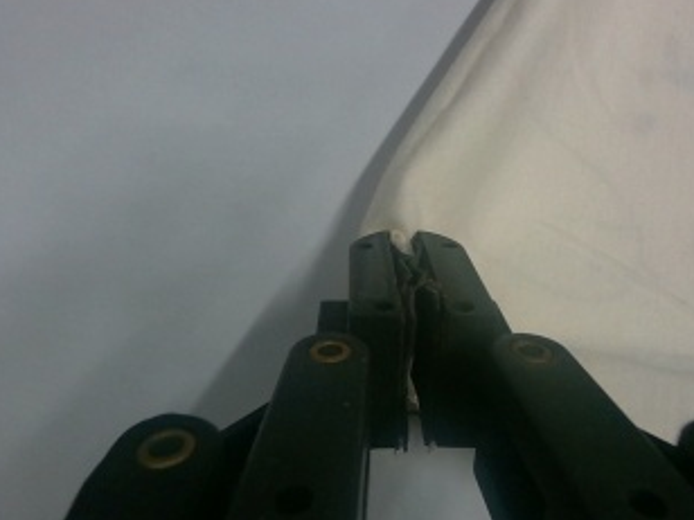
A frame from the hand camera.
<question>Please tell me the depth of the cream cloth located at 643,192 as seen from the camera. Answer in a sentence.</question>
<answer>The distance between the lens and the cream cloth located at 643,192 is 16.1 centimeters.</answer>
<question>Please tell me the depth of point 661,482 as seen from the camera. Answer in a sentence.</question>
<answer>The distance between the lens and point 661,482 is 4.9 centimeters.</answer>
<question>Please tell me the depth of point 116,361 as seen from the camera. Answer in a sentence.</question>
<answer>The distance between the lens and point 116,361 is 10.5 centimeters.</answer>
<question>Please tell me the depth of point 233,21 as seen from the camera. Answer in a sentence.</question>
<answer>The distance between the lens and point 233,21 is 15.0 centimeters.</answer>
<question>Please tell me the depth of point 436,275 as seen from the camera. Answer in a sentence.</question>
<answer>The distance between the lens and point 436,275 is 9.1 centimeters.</answer>
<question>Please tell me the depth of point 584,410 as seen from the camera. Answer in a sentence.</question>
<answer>The distance between the lens and point 584,410 is 5.9 centimeters.</answer>
